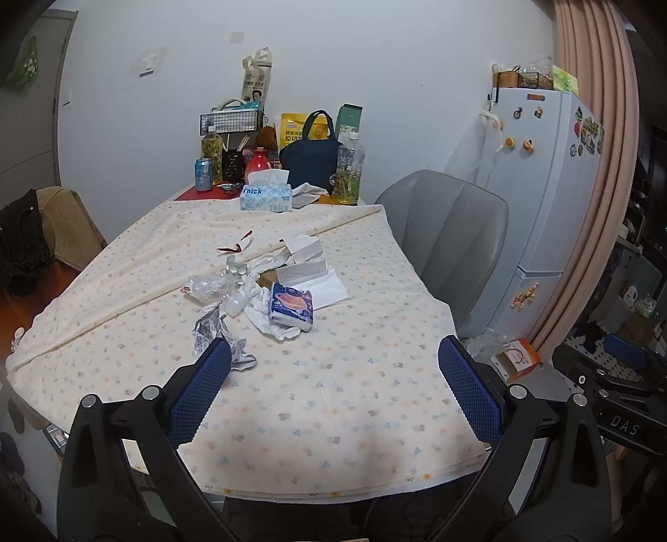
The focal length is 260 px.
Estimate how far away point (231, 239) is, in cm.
50.1
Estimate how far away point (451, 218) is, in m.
0.742
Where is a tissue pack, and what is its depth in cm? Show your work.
Location: (290, 307)
Edges: (269, 300), (312, 312)
Apparent span = sqrt((312 - 269)^2 + (312 - 300)^2) = 45 px
Real span ≈ 5.6 cm
Distance = focal length * real span / apparent span = 260 * 5.6 / 45 = 32.4 cm
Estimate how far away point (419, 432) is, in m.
0.209
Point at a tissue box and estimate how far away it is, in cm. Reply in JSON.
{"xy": [274, 198], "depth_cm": 62.5}
